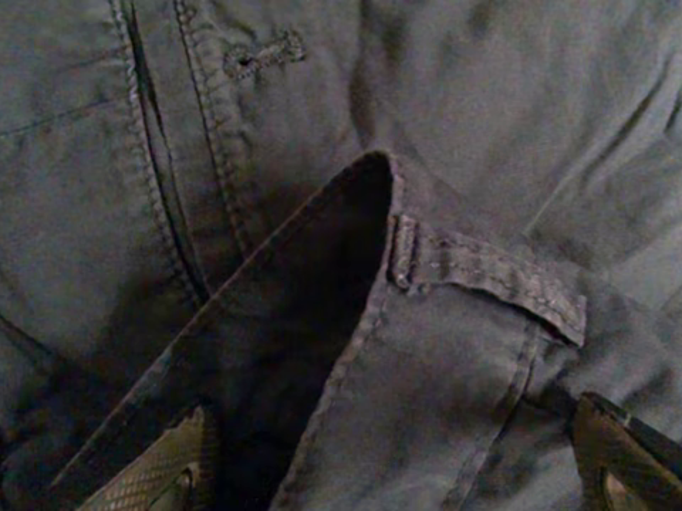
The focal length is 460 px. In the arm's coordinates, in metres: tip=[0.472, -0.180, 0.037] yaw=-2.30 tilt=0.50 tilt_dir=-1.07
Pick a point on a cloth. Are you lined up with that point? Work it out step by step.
Cloth: at (632, 122)
Going straight down, the gripper lands at: (370, 371)
Gap right in the image ≈ 0.089 m
Gap up in the image ≈ 0.081 m
Image right, in the arm's axes = (cos(yaw), sin(yaw)) = (cos(-2.30), sin(-2.30)) = (-0.666, -0.746)
Image up, in the arm's axes = (-sin(yaw), cos(yaw)) = (0.746, -0.666)
Move = gap right · image right + gap up · image up = 0.089 · (-0.666, -0.746) + 0.081 · (0.746, -0.666) = (0.001, -0.120) m
Target = tip + move = (0.472, -0.180) + (0.001, -0.120) = (0.473, -0.300) m
Distance to move = √(0.001² + (-0.120)²) = 0.120 m
Lined up (within 0.02 m)? 0.120 ≥ 0.02, so no
